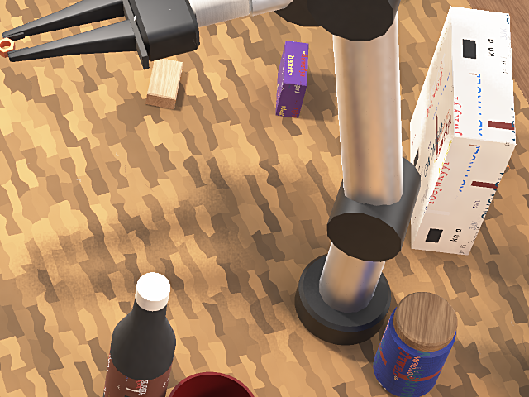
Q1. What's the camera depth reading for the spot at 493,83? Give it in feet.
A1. That's 6.0 feet.

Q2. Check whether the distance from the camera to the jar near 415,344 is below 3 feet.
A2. No.

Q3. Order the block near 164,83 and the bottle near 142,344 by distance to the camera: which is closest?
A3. The bottle is closest.

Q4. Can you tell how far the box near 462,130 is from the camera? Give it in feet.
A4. The depth is 5.9 feet.

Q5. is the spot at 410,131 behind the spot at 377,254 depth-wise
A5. Yes.

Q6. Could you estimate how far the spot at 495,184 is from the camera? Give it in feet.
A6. Depth: 6.1 feet.

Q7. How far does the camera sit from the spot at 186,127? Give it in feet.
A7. I'd say 6.6 feet.

